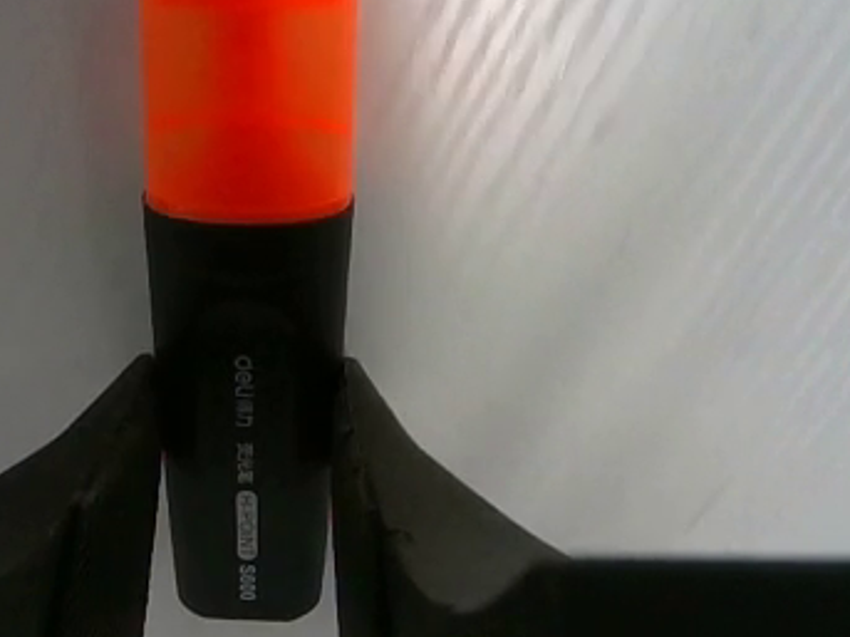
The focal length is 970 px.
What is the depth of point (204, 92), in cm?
11.3
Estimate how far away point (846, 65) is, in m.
0.128
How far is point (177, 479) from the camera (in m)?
0.142
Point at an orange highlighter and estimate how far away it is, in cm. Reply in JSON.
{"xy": [246, 21], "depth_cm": 10.9}
